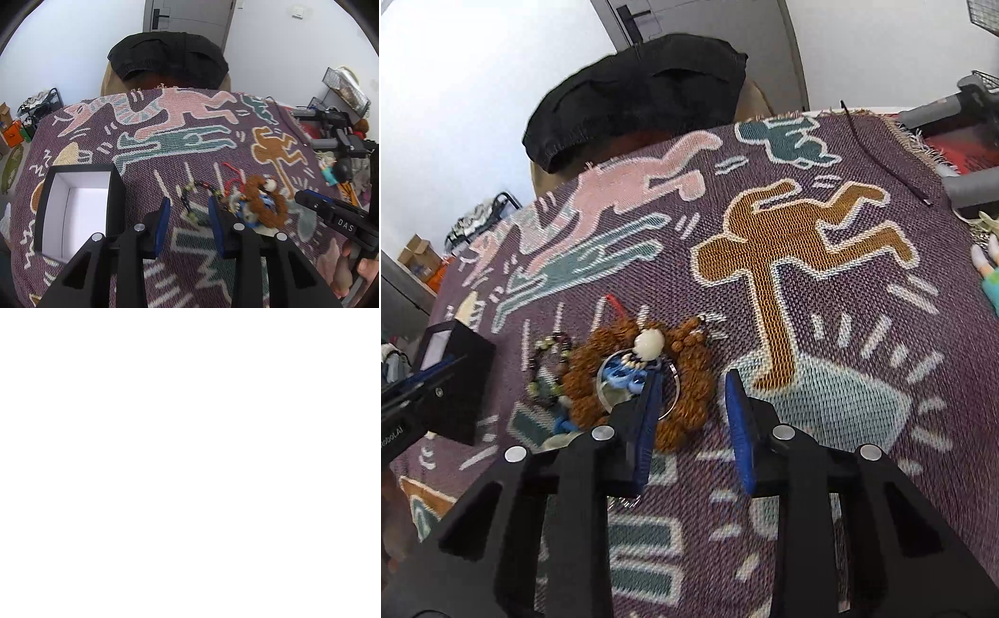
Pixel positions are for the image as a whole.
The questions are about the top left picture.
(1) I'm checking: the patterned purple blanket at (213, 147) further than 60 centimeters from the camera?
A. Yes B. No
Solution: B. No
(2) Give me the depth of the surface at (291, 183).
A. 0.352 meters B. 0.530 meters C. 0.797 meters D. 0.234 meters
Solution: D. 0.234 meters
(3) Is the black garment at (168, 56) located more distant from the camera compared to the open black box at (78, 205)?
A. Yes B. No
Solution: A. Yes
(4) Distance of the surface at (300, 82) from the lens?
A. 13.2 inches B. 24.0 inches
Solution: B. 24.0 inches
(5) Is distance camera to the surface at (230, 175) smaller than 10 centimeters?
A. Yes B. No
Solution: B. No
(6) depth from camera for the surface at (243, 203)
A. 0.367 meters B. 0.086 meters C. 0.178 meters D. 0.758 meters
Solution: C. 0.178 meters
